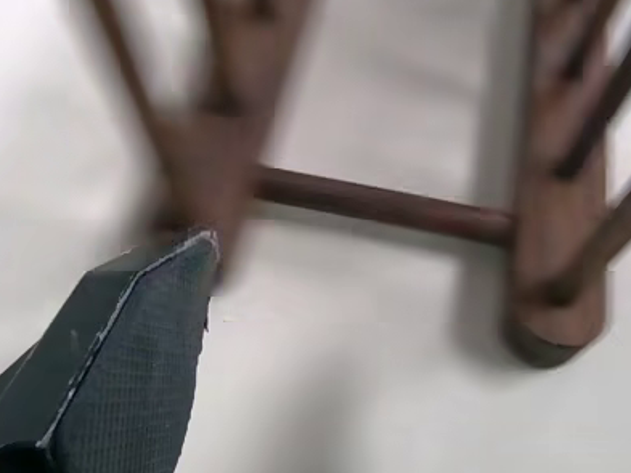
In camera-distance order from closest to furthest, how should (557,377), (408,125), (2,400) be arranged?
(2,400) → (557,377) → (408,125)

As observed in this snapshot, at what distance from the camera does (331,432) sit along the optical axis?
0.534 feet

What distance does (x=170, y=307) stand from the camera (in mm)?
87

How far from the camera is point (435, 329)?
0.578 feet

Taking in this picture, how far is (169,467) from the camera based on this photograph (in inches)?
3.29

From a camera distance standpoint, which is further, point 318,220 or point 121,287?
point 318,220

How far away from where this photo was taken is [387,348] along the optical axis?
174 millimetres

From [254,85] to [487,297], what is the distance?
9.3 centimetres

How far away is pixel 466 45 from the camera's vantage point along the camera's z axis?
0.230 metres

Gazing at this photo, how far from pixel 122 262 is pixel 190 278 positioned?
0.53 inches

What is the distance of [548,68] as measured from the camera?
0.203 m

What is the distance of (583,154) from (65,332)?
14.6cm

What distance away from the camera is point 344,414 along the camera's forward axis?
0.541ft

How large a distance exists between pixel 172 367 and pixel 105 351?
0.018 meters

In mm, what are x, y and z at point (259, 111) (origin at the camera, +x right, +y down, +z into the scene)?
(-16, -38, 191)

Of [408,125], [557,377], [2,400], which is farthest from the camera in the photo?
[408,125]

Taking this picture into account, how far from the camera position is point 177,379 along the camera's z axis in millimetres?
88

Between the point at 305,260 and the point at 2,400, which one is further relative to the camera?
the point at 305,260

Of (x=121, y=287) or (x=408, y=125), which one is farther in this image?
(x=408, y=125)

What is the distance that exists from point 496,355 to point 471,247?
34mm

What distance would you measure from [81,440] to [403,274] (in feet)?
0.424

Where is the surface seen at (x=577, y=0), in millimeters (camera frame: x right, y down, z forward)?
(95, -86, 216)

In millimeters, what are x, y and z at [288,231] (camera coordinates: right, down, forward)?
(-8, -1, 190)
